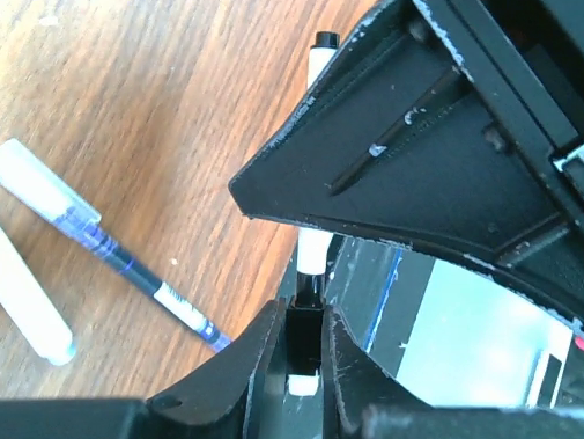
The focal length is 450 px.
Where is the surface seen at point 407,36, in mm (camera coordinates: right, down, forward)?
(28, -44, 107)

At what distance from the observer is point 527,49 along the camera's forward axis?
89 mm

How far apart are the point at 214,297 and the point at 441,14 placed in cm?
18.7

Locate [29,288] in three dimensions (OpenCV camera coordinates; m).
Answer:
(-0.099, 0.026, 0.176)

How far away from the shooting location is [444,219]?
10.8 centimetres

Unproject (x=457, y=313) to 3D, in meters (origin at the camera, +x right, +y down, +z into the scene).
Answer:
(0.158, 0.090, 0.417)

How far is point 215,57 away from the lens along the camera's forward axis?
0.23m

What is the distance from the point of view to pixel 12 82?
175 mm

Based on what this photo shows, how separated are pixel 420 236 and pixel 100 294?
0.15m

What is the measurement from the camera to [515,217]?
96 mm

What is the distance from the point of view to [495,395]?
49.9cm

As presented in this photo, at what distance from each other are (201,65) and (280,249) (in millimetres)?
109

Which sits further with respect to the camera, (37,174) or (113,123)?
(113,123)

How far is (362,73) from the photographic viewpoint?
11.5 centimetres

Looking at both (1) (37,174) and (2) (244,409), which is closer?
(2) (244,409)

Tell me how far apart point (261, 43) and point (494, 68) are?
183mm

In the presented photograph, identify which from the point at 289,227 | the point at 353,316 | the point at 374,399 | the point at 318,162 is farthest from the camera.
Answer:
the point at 353,316

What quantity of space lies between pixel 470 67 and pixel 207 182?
165mm

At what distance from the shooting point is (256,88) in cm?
24.8

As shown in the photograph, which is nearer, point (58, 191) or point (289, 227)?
point (58, 191)

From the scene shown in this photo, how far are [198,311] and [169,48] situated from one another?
12.8 centimetres

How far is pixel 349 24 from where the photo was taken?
0.29 m

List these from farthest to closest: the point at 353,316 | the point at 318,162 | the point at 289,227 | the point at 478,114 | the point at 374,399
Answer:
the point at 353,316 > the point at 289,227 > the point at 318,162 > the point at 478,114 > the point at 374,399
